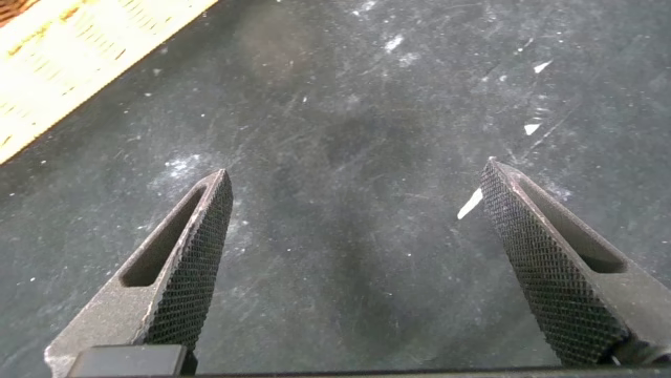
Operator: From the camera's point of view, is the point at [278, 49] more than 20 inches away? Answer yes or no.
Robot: No.
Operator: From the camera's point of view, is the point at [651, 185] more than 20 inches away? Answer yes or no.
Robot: No.
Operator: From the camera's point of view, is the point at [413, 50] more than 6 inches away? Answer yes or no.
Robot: Yes.
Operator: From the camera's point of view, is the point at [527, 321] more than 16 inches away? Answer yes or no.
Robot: No.
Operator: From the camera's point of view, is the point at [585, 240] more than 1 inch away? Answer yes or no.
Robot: Yes.
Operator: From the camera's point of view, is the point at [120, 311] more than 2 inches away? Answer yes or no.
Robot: Yes.
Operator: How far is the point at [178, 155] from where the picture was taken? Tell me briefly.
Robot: The point at [178, 155] sits 9.0 inches from the camera.
